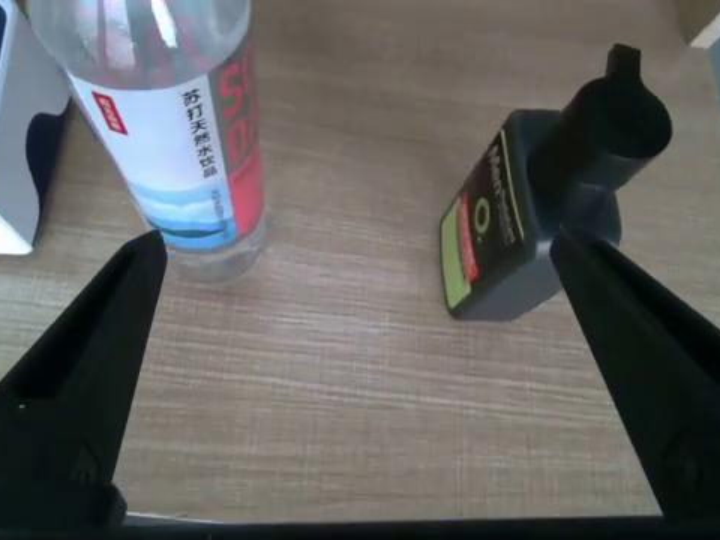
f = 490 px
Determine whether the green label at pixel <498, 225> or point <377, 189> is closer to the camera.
The green label at pixel <498, 225>.
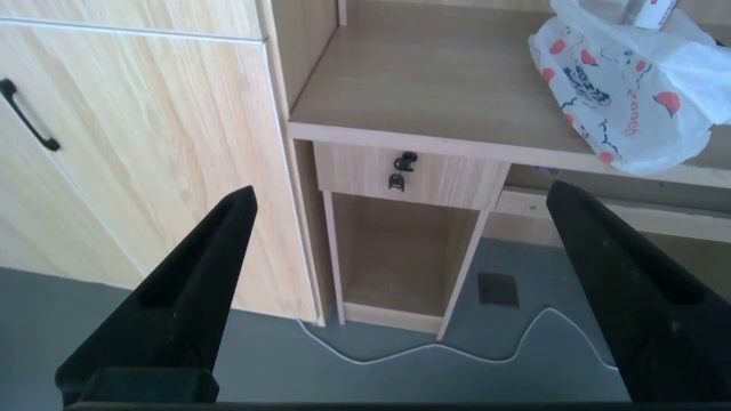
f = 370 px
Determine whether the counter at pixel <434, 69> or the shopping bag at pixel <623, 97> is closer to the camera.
The shopping bag.
